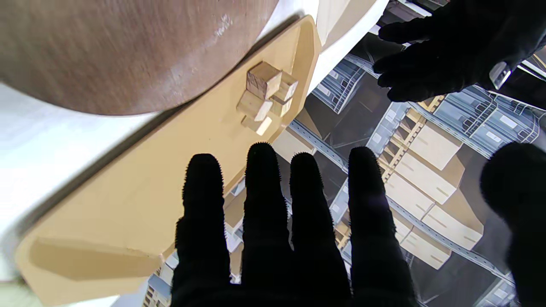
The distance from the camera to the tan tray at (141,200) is 0.241 m.
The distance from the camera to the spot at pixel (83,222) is 0.190 m.
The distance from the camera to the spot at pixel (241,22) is 0.183 m.
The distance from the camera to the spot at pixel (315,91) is 0.741 m.
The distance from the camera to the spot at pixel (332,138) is 0.704 m.
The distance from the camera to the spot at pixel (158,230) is 0.317 m.
